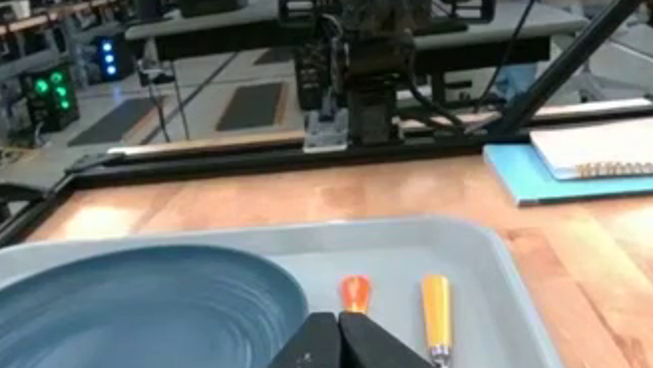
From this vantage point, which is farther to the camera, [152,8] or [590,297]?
[152,8]

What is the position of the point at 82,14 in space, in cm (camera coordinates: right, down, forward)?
(-211.1, -145.3, 554.5)

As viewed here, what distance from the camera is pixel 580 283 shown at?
45.4cm

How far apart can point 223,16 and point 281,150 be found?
0.450 m

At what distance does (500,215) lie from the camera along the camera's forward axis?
0.578m

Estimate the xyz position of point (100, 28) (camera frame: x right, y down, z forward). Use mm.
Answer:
(-2010, -1368, 5700)

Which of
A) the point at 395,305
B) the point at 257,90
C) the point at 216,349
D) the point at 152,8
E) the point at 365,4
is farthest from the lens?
the point at 257,90

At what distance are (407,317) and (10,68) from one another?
4.923 m

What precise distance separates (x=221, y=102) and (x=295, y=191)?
384.2 centimetres

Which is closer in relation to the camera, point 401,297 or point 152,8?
point 401,297

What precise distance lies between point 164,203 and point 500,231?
35.6cm

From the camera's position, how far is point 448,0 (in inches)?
22.94

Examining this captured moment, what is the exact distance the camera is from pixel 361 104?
746mm

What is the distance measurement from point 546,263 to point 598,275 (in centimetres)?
3.7

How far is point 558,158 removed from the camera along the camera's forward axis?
648mm

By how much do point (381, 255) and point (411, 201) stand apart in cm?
12.3

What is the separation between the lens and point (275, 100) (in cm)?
422.1

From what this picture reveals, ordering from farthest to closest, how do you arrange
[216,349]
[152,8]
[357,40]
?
[152,8] > [357,40] > [216,349]

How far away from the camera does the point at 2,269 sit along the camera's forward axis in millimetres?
540

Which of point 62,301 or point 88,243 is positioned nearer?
point 62,301

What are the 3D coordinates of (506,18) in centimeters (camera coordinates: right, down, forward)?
(31.9, -29.3, 121.3)

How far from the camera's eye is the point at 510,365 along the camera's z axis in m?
0.368

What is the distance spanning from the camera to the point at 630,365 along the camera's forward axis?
366mm
